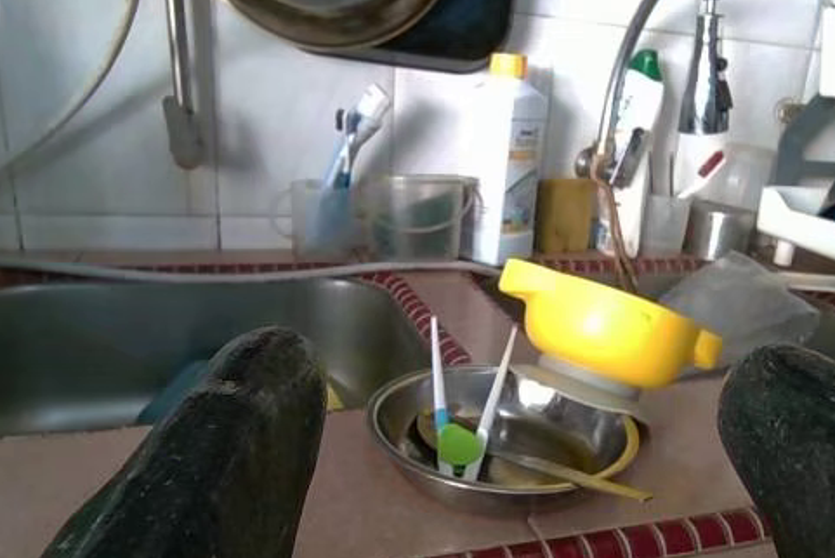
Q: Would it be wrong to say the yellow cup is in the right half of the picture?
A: no
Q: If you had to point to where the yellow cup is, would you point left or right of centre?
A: right
